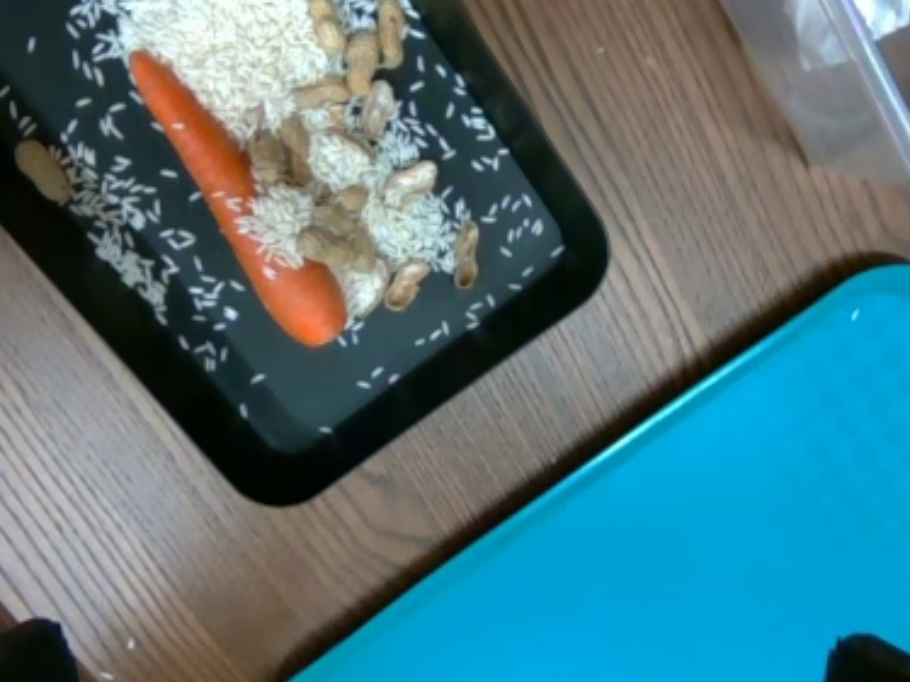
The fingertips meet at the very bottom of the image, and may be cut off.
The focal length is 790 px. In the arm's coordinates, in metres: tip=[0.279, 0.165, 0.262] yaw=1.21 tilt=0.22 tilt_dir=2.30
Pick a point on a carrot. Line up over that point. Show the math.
Carrot: at (299, 294)
Going straight down, the gripper lands at: (389, 308)
Offset right in the image: about -0.037 m
Offset up in the image: about 0.010 m
Image right, in the arm's axes = (cos(yaw), sin(yaw)) = (cos(1.21), sin(1.21)) = (0.353, 0.936)
Image up, in the arm's axes = (-sin(yaw), cos(yaw)) = (-0.936, 0.353)
Move = offset right * image right + offset up * image up = -0.037 * (0.353, 0.936) + 0.010 * (-0.936, 0.353) = (-0.022, -0.031) m
New position = tip + move = (0.279, 0.165) + (-0.022, -0.031) = (0.257, 0.134) m
Distance to move = sqrt((-0.022)^2 + (-0.031)^2) = 0.038 m
Lined up to begin with (within 0.02 m)? 0.038 >= 0.02, so no
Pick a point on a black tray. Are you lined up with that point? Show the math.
Black tray: at (289, 408)
Going straight down, the gripper lands at: (389, 308)
Offset right in the image: about -0.046 m
Offset up in the image: about -0.046 m
Image right, in the arm's axes = (cos(yaw), sin(yaw)) = (cos(1.21), sin(1.21)) = (0.353, 0.936)
Image up, in the arm's axes = (-sin(yaw), cos(yaw)) = (-0.936, 0.353)
Move = offset right * image right + offset up * image up = -0.046 * (0.353, 0.936) + (-0.046) * (-0.936, 0.353) = (0.027, -0.059) m
New position = tip + move = (0.279, 0.165) + (0.027, -0.059) = (0.306, 0.106) m
Distance to move = sqrt(0.027^2 + (-0.059)^2) = 0.065 m
Lined up (within 0.02 m)? 0.065 >= 0.02, so no
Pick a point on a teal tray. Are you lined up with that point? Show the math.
Teal tray: at (840, 501)
Going straight down, the gripper lands at: (389, 308)
Offset right in the image: about 0.228 m
Offset up in the image: about -0.099 m
Image right, in the arm's axes = (cos(yaw), sin(yaw)) = (cos(1.21), sin(1.21)) = (0.353, 0.936)
Image up, in the arm's axes = (-sin(yaw), cos(yaw)) = (-0.936, 0.353)
Move = offset right * image right + offset up * image up = 0.228 * (0.353, 0.936) + (-0.099) * (-0.936, 0.353) = (0.173, 0.178) m
New position = tip + move = (0.279, 0.165) + (0.173, 0.178) = (0.452, 0.343) m
Distance to move = sqrt(0.173^2 + 0.178^2) = 0.248 m
Lined up (within 0.02 m)? 0.248 >= 0.02, so no
